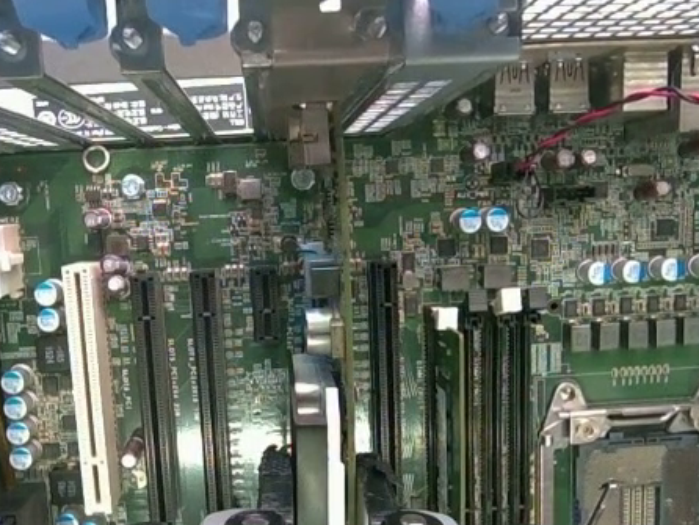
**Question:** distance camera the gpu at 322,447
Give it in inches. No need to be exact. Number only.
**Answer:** 6

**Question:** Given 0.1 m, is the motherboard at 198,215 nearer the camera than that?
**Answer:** no

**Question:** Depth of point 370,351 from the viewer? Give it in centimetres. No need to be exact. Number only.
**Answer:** 22

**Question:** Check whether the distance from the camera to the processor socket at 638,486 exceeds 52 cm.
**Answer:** no

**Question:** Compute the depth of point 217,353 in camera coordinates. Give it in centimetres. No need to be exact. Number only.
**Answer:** 21

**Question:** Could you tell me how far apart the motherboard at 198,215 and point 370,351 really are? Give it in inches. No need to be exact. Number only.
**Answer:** 3

